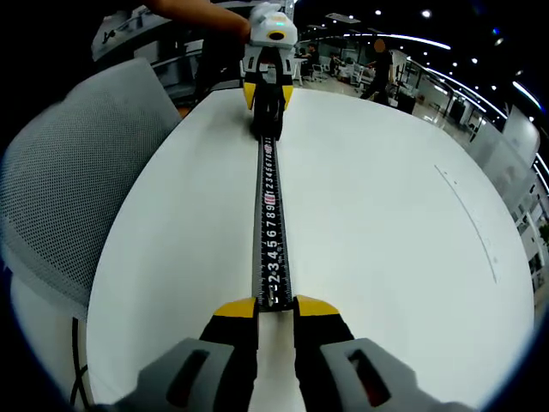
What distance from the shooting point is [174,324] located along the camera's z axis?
10.7cm

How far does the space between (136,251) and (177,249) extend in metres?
0.051

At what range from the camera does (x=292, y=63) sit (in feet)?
0.788

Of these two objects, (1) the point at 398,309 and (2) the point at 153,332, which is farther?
(1) the point at 398,309

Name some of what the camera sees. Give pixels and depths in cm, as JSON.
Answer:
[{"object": "blade", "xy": [271, 227], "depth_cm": 16.0}, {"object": "case", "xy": [268, 110], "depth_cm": 23.6}]

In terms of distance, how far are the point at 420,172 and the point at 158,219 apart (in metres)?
0.422

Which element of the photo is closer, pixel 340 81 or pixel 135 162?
pixel 135 162

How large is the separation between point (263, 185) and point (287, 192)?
0.028 m

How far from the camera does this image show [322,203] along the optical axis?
0.194 m

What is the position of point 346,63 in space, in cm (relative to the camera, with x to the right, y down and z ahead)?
(199.0, -427.2, 363.6)

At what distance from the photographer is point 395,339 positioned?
10.3 cm

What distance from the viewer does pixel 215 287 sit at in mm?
132

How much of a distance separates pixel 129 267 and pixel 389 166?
1.247ft

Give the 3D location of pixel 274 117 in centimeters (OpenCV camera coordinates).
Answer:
(-0.6, -14.0, 24.1)

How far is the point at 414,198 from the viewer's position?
0.700 ft

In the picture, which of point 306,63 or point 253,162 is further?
point 306,63

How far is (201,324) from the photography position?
11.1cm

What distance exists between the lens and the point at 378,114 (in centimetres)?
45.1
